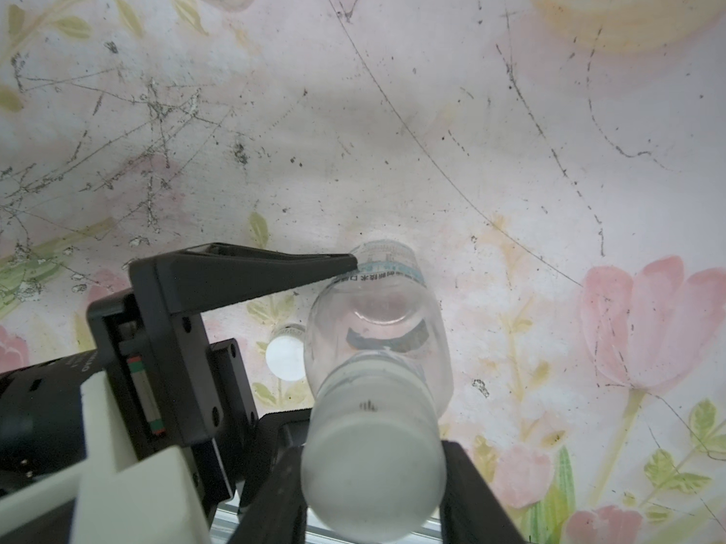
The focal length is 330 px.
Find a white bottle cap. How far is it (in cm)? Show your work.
Location: (372, 464)
Edges: (301, 463), (439, 437)
Size in pixels = √((439 - 301)² + (463 - 437)²) = 140 px
Actual size ≈ 3.7 cm
Distance = focal length · actual size / size in pixels = 330 · 3.7 / 140 = 8.7 cm
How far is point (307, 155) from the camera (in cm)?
23.6
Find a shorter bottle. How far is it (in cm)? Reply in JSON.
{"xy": [356, 436], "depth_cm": 8.2}
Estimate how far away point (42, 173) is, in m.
0.257
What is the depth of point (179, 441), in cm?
12.7
